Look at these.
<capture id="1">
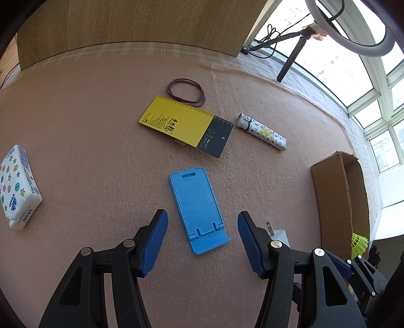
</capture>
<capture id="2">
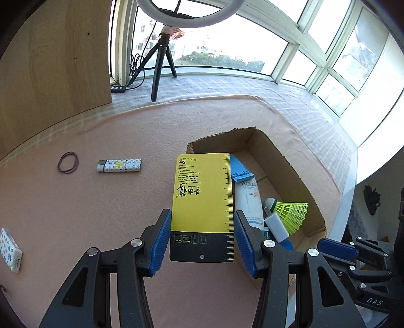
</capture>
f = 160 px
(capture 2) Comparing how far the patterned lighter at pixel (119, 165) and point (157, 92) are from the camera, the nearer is the patterned lighter at pixel (119, 165).
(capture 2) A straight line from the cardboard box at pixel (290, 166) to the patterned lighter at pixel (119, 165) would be 12.3 inches long.
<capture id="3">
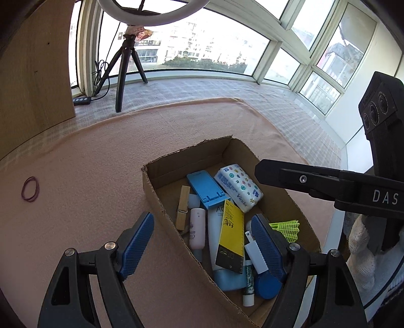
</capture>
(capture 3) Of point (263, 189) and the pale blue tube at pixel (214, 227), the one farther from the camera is point (263, 189).
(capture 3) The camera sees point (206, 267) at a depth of 7.1 inches.
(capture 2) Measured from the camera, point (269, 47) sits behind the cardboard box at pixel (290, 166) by 12.9 inches.
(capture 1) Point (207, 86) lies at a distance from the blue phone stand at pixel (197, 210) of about 6.8 inches.
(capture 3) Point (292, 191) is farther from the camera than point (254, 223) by 8.5 inches.
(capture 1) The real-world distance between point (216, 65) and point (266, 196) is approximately 9.1 inches.
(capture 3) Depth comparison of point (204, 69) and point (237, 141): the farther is point (204, 69).
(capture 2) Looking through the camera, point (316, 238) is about 8.6 inches away.
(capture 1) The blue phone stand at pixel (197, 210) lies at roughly 5.4 inches from the camera.
